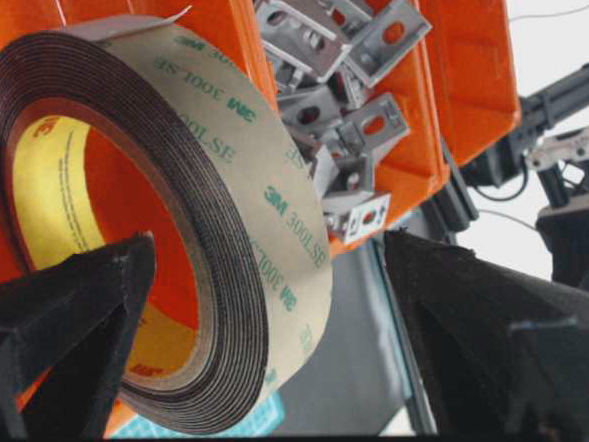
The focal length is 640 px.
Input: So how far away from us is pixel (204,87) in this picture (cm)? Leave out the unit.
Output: 14
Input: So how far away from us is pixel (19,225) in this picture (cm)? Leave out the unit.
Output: 20
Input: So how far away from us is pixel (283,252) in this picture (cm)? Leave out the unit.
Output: 14
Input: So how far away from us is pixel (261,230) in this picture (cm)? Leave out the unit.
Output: 14
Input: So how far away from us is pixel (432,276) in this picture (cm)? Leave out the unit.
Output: 13
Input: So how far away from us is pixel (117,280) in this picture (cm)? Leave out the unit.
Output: 13
